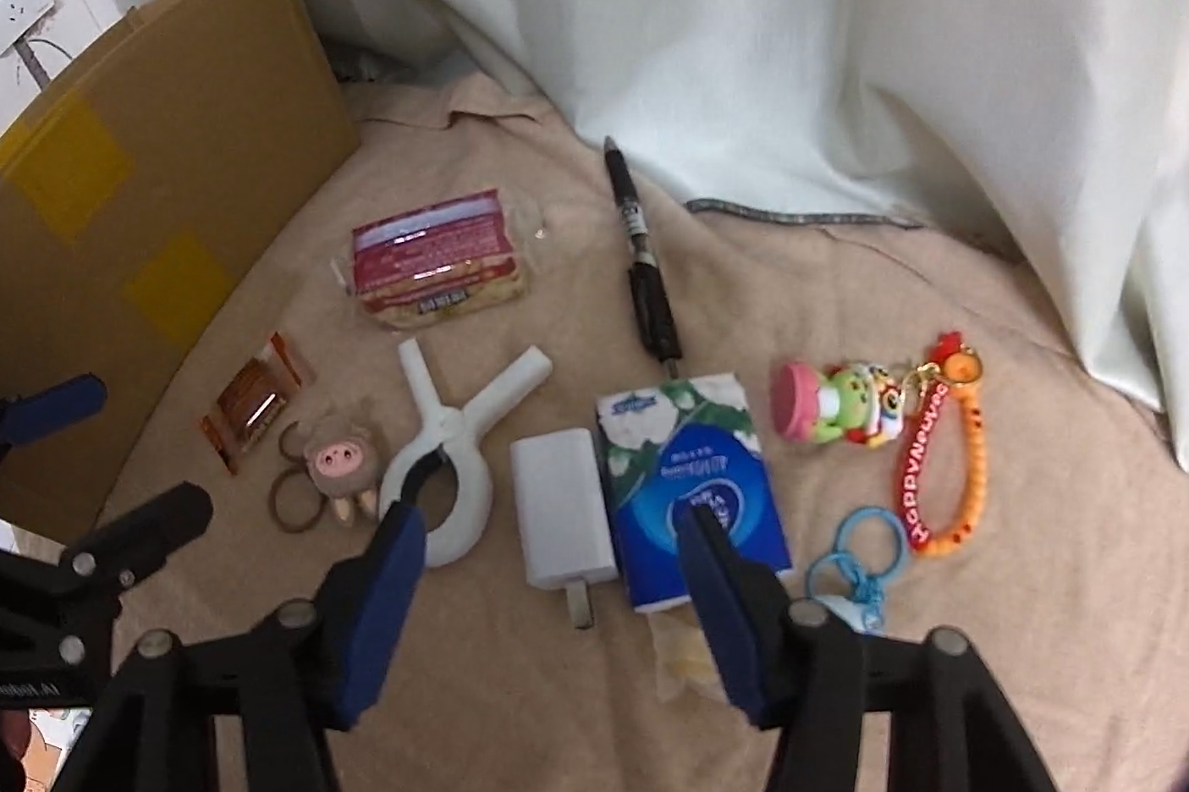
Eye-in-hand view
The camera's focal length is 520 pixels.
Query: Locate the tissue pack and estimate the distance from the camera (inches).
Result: (694, 481), 6.0 inches
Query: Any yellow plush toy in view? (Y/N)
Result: N
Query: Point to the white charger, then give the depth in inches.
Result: (563, 523), 5.8 inches
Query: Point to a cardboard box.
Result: (127, 210)
